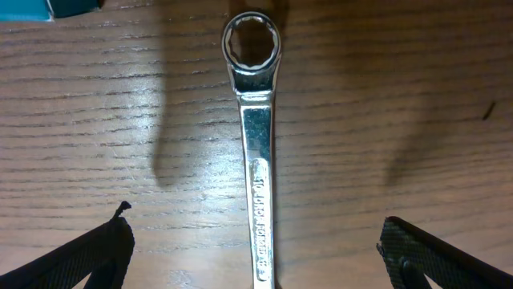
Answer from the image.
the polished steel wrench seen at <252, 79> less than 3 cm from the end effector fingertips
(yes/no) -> No.
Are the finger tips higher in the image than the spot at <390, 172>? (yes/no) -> No.
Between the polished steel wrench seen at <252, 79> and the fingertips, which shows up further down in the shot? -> The fingertips.
